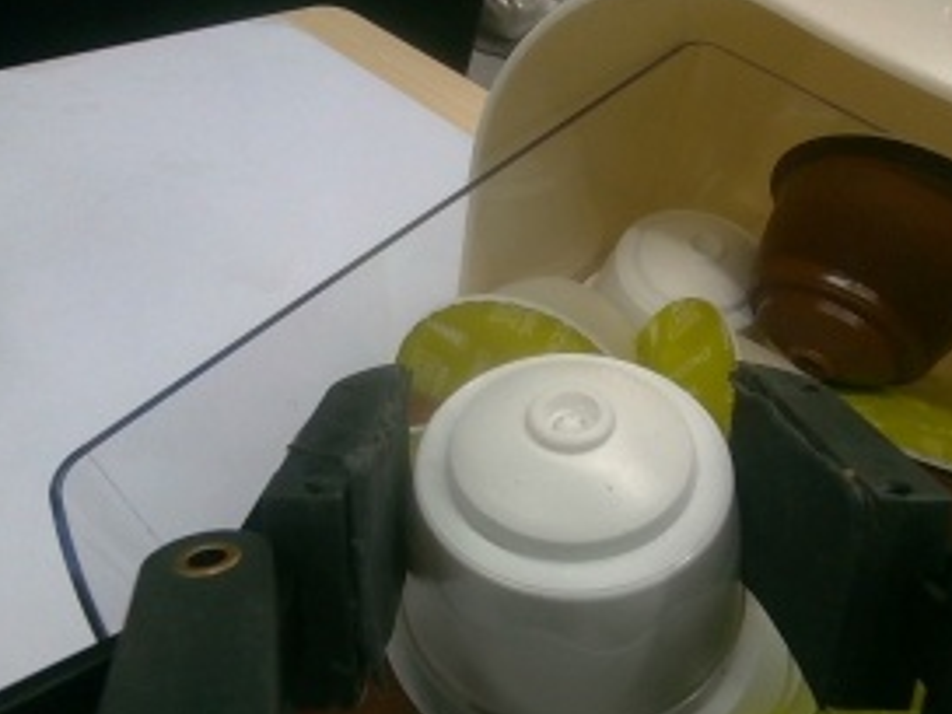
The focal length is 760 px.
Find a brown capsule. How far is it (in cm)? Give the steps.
Position in the image: (880, 257)
Opposite edges: (871, 386), (921, 150)
Size in the image = √((921 − 871)² + (386 − 150)²) = 241 px
Physical size ≈ 4.3 cm
Distance = focal length × physical size / size in the image = 760 × 4.3 / 241 = 13.6 cm
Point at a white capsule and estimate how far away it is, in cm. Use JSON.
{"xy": [568, 512], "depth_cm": 8.2}
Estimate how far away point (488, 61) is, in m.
1.80
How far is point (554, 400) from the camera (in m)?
0.09
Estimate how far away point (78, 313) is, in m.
0.32
